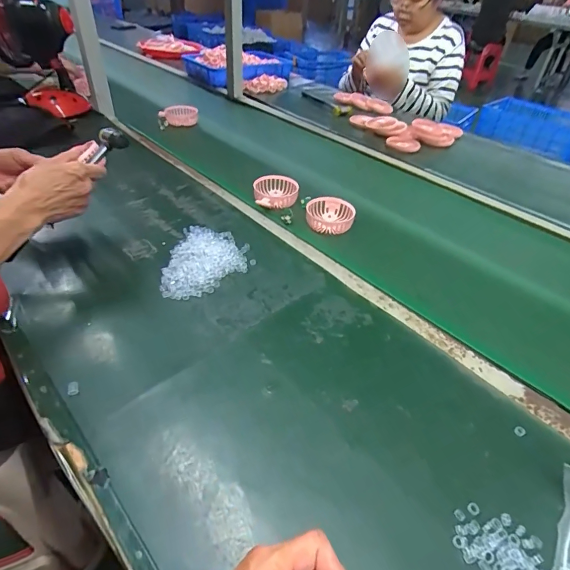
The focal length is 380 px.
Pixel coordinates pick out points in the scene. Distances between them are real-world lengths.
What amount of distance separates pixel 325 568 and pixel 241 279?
15.45 inches

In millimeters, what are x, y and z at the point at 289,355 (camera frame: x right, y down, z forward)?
(6, 87, 473)

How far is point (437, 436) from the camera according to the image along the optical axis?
40.9 centimetres

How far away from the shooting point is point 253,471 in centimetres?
36.8

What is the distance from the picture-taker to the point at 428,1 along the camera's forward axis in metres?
1.336

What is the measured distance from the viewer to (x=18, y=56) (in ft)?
3.421

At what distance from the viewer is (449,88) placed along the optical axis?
1502 mm

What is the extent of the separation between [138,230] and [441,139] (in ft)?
2.902

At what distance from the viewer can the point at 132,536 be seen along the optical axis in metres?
0.323

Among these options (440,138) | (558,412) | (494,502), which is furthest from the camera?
(440,138)

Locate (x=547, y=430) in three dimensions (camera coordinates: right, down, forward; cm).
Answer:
(29.0, 16.1, 42.1)

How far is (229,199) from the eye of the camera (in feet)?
2.496

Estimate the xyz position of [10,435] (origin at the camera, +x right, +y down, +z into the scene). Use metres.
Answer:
(-0.417, 0.229, 0.580)

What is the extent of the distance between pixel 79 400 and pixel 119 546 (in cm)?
16.1

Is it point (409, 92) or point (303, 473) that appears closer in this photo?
point (303, 473)

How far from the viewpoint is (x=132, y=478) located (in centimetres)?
35.5

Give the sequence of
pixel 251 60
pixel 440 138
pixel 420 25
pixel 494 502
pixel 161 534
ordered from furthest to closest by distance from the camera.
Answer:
pixel 251 60 > pixel 420 25 > pixel 440 138 > pixel 494 502 > pixel 161 534

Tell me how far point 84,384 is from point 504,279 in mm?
623

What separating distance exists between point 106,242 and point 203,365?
31.2 cm

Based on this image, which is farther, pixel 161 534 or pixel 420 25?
pixel 420 25

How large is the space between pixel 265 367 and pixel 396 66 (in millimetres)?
1579

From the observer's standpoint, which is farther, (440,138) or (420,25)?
(420,25)

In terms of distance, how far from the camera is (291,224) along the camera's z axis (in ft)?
2.433
